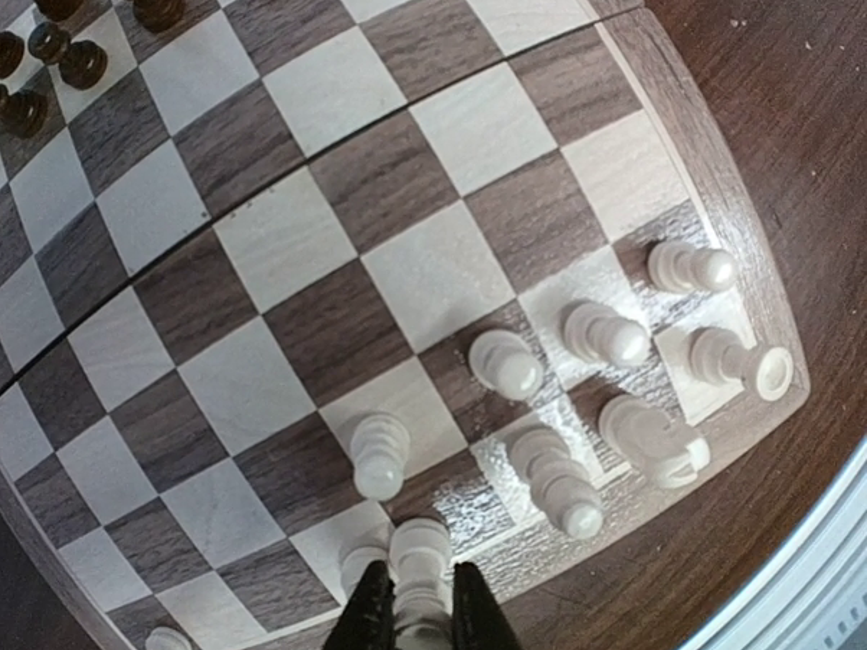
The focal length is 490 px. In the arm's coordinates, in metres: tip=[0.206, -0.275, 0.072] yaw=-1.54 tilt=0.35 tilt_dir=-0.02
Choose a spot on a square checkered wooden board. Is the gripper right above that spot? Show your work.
Square checkered wooden board: at (254, 244)
Going straight down, the gripper lands at: (425, 582)
Gap right in the image: about -0.046 m
Gap up in the image: about 0.073 m
Image right, in the arm's axes = (cos(yaw), sin(yaw)) = (cos(-1.54), sin(-1.54)) = (0.031, -1.000)
Image up, in the arm's axes = (-sin(yaw), cos(yaw)) = (1.000, 0.031)
Move = gap right * image right + gap up * image up = -0.046 * (0.031, -1.000) + 0.073 * (1.000, 0.031) = (0.072, 0.048) m
Target = tip + move = (0.206, -0.275) + (0.072, 0.048) = (0.278, -0.227) m
Distance to move = sqrt(0.072^2 + 0.048^2) = 0.087 m
Lined up (within 0.02 m)? 0.087 >= 0.02, so no
